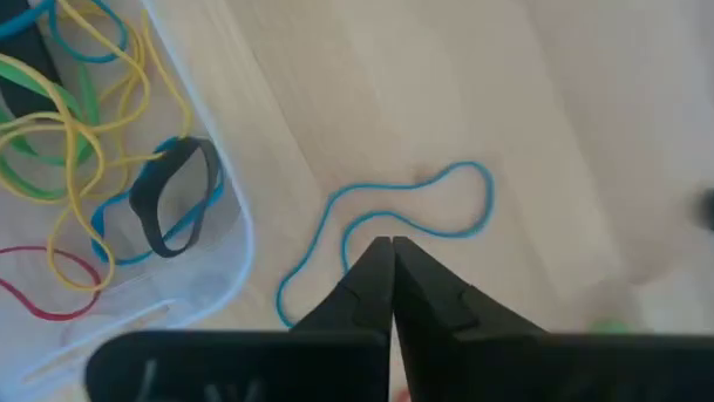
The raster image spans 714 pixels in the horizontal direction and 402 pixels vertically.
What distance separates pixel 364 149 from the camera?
0.196 meters

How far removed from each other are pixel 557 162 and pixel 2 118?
266 millimetres

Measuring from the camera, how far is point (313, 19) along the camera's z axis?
0.187 metres

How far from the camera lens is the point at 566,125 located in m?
0.214

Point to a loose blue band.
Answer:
(449, 177)

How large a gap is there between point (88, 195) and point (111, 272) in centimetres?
3.8

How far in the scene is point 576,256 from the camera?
8.68 inches

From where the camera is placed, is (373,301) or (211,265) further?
(211,265)

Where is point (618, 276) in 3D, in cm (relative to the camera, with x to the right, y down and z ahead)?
(15.5, 4.5, 22.6)

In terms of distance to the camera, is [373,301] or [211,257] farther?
[211,257]

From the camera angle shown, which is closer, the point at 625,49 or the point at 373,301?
the point at 373,301

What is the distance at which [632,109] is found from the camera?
219mm

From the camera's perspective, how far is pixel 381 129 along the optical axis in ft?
0.645

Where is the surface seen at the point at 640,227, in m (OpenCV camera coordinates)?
(0.168, 0.016, 0.226)

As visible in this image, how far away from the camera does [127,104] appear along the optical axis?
0.175 meters

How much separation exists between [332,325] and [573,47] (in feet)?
0.725

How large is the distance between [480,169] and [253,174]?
119mm

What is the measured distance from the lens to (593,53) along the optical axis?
21.3 centimetres
